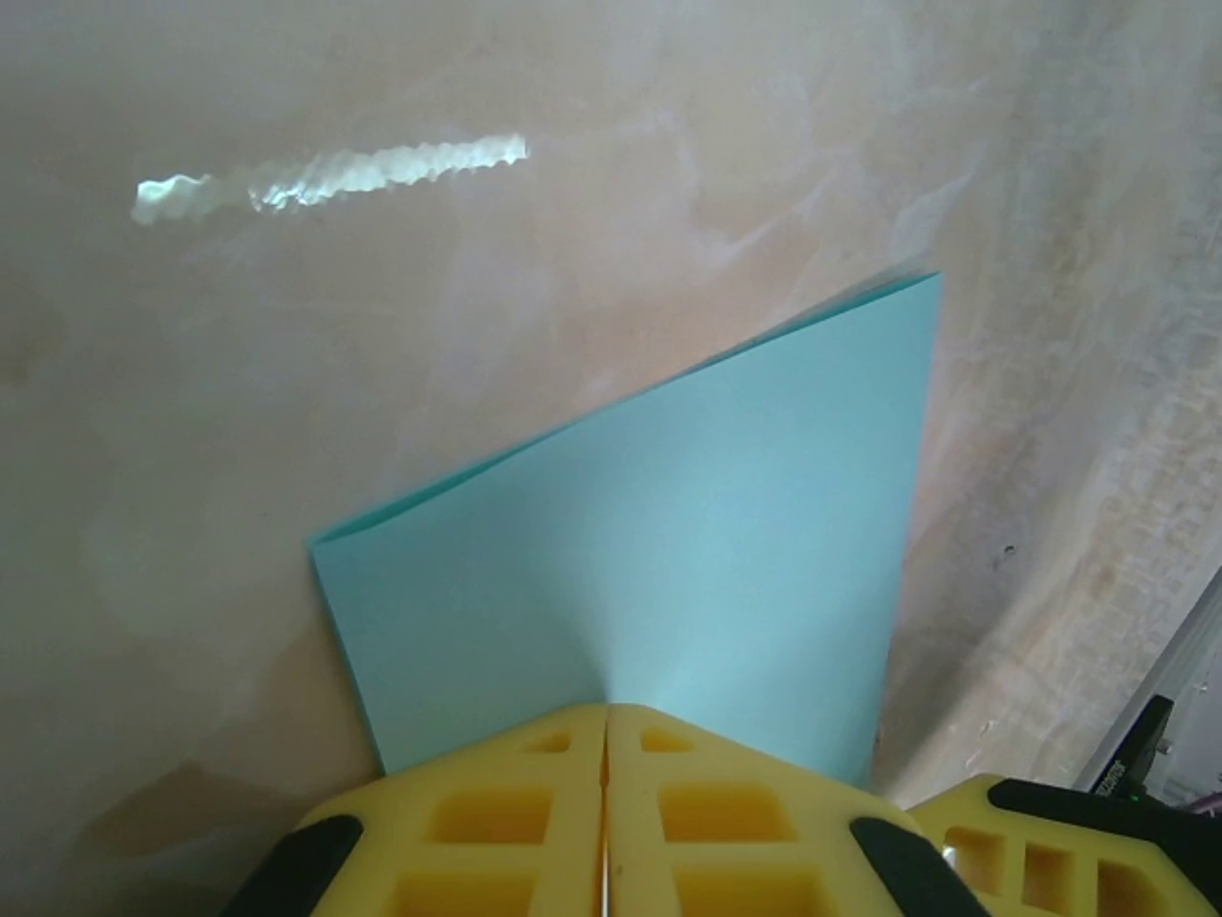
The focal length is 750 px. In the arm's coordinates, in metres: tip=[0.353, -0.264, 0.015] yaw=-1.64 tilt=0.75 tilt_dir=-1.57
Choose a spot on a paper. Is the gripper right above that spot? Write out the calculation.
Paper: at (684, 553)
Where the gripper would land: (603, 737)
Error right in the picture ≈ 0.014 m
Error up in the picture ≈ 0.022 m
Picture right, in the arm's axes = (cos(yaw), sin(yaw)) = (cos(-1.64), sin(-1.64)) = (-0.069, -0.998)
Picture up, in the arm's axes = (-sin(yaw), cos(yaw)) = (0.998, -0.069)
Move = error right * picture right + error up * picture up = 0.014 * (-0.069, -0.998) + 0.022 * (0.998, -0.069) = (0.021, -0.015) m
Target = tip + move = (0.353, -0.264) + (0.021, -0.015) = (0.374, -0.279) m
Length of the move = sqrt(0.021^2 + (-0.015)^2) = 0.026 m
Lined up (within 0.02 m)? 0.026 >= 0.02, so no
